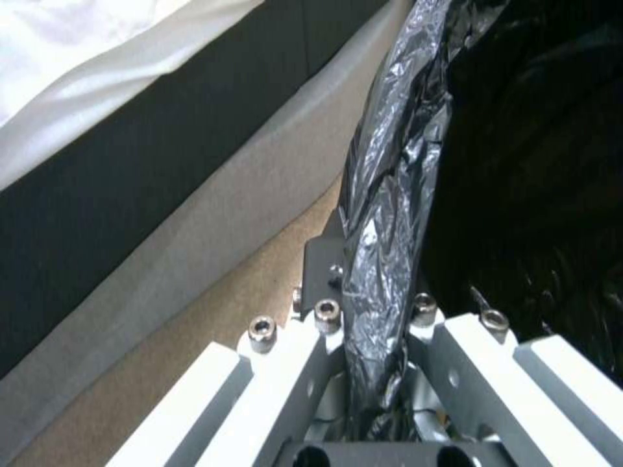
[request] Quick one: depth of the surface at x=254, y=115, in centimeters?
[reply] 46.1 cm
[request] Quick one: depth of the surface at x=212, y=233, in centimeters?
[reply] 50.1 cm
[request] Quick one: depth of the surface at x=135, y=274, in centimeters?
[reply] 43.9 cm
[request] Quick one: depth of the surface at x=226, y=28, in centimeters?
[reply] 35.4 cm
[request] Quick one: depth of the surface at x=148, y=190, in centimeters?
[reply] 34.7 cm
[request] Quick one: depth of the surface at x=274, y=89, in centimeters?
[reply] 48.4 cm
